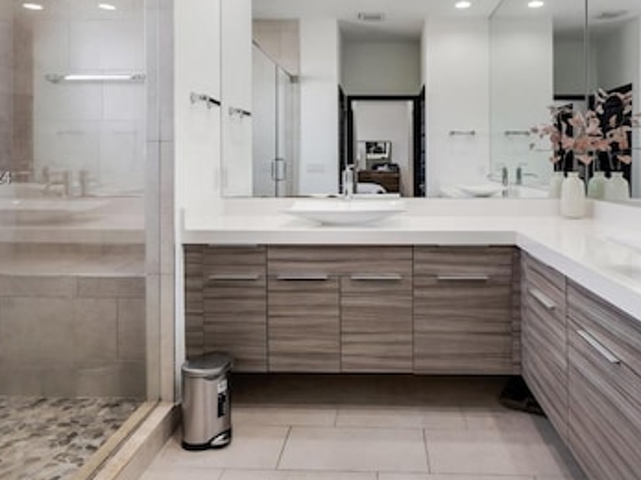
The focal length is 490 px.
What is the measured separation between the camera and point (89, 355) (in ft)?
7.67

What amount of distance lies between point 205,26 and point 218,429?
1847 millimetres

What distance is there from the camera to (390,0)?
258 cm

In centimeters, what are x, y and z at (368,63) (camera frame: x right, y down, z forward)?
(27, -98, 259)

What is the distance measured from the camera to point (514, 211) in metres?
2.64

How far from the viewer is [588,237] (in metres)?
1.91

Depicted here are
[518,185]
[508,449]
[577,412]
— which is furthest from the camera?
[518,185]

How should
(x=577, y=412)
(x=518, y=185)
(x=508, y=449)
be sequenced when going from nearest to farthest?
(x=577, y=412)
(x=508, y=449)
(x=518, y=185)

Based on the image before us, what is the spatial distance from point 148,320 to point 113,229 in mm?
457

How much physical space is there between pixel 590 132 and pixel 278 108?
1635 millimetres

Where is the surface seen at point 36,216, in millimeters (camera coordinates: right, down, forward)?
(-1247, -123, 2319)

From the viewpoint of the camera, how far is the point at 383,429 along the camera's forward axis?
2.20 metres

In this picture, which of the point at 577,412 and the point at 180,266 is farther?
the point at 180,266

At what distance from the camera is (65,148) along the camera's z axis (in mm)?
2302

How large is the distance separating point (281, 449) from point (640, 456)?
1.34 meters

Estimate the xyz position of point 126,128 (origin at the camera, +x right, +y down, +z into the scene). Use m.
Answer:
(-0.84, -0.51, 2.21)

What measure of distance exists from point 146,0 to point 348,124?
1132 mm

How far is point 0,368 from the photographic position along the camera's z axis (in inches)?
86.5

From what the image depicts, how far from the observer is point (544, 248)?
5.73ft

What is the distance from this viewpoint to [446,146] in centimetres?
263

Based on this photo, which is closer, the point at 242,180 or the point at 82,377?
the point at 82,377

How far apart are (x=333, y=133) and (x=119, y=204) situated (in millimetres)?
1117

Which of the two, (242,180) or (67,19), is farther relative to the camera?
(242,180)
